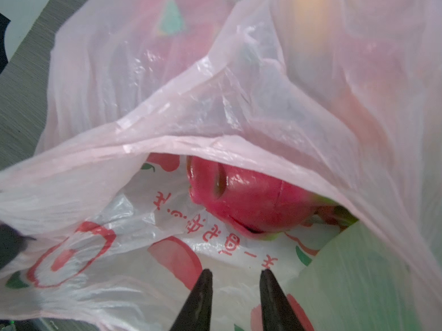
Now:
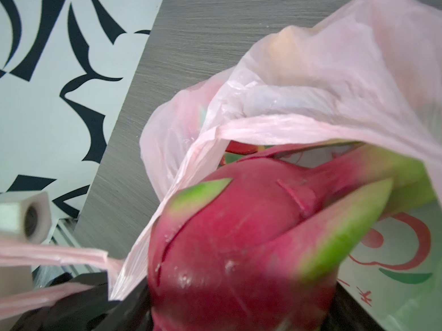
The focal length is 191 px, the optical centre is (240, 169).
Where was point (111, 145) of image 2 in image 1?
[14, 65]
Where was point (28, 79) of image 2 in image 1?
out of view
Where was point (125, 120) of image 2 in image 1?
[41, 35]
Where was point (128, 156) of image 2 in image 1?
[42, 87]
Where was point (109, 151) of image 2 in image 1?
[9, 74]
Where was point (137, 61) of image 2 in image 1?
out of view
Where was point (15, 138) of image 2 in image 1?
out of view
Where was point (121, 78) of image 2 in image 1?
out of view
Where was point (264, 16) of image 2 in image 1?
out of view
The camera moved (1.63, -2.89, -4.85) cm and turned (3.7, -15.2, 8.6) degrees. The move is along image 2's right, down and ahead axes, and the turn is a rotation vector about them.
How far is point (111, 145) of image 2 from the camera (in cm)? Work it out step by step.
In image 1: (14, 65)
Lens distortion: small, but non-square pixels can throw off triangulation
Depth by eye ≈ 43.1 cm
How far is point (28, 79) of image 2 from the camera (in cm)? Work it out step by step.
In image 1: out of view, so can't triangulate
Depth by eye ≈ 34.0 cm
